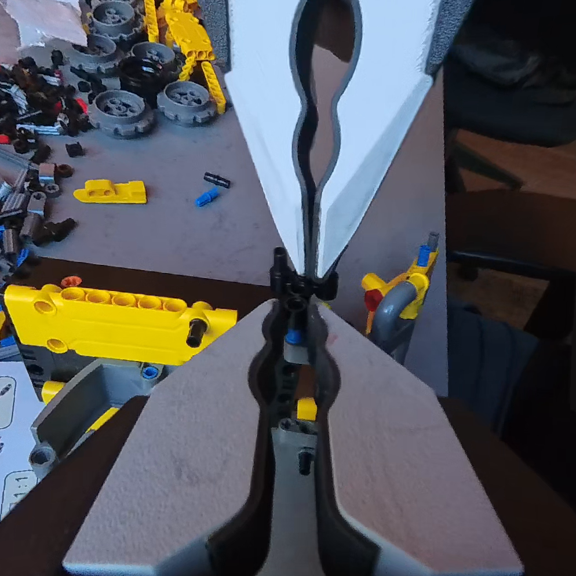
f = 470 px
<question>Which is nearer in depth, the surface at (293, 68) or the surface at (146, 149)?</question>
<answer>The surface at (293, 68).</answer>
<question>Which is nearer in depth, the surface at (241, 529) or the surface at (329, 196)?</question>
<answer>The surface at (241, 529).</answer>
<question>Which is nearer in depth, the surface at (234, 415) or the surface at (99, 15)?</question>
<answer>The surface at (234, 415).</answer>
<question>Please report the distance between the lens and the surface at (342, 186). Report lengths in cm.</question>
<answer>14.3cm.</answer>
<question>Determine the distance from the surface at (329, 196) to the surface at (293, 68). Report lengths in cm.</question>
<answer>3.7cm.</answer>
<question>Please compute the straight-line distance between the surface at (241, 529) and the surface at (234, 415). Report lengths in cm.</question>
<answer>2.5cm.</answer>
